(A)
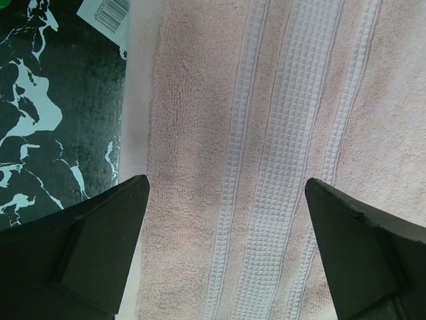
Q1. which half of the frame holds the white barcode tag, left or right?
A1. left

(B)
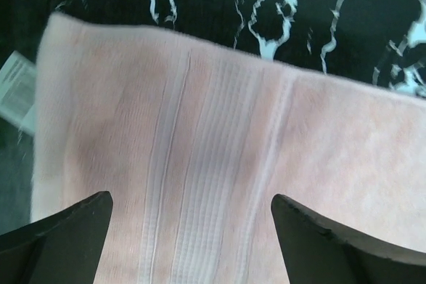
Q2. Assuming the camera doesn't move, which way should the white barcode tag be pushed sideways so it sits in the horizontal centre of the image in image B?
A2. right

